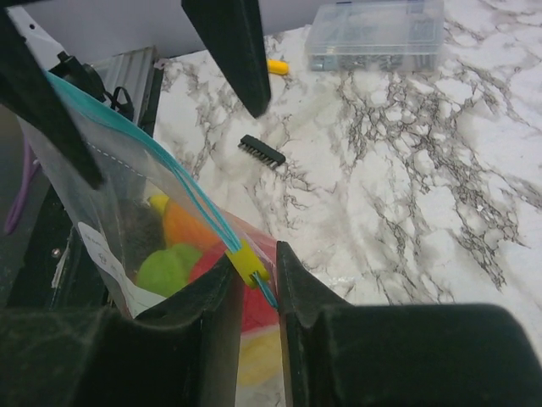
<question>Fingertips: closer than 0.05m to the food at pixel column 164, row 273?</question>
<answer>No</answer>
